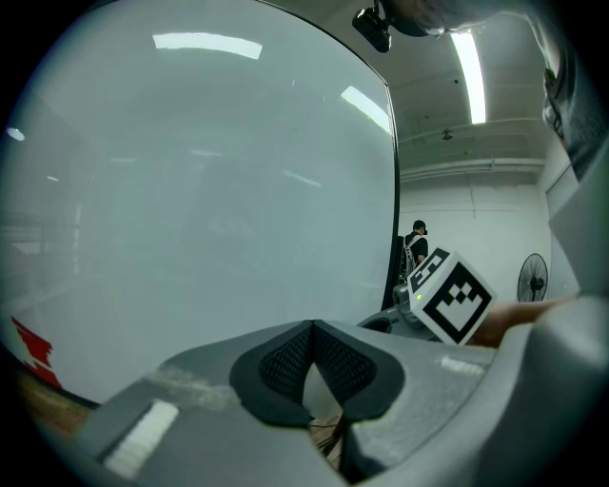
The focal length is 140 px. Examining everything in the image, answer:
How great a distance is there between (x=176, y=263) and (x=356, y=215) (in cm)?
24.2

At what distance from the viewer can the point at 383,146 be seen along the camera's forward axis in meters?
0.26

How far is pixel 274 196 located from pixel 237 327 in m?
0.15

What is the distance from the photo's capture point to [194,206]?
11.1 centimetres

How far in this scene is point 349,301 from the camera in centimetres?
23.1

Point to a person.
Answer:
[417, 249]

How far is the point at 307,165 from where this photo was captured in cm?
17.4

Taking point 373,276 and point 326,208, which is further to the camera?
point 373,276

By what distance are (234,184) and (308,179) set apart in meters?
0.09

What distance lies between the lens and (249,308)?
14.4cm

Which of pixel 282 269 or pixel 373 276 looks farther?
pixel 373 276

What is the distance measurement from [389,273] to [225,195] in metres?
0.32

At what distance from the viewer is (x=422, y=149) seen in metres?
1.95

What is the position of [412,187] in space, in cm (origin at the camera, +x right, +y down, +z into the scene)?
(222.2, -119.9, 250.3)

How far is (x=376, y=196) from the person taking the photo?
0.25 m

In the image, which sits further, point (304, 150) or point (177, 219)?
point (304, 150)

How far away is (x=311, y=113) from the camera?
171 millimetres

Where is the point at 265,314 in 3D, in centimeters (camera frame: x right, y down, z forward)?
(-4.8, 8.1, 15.4)
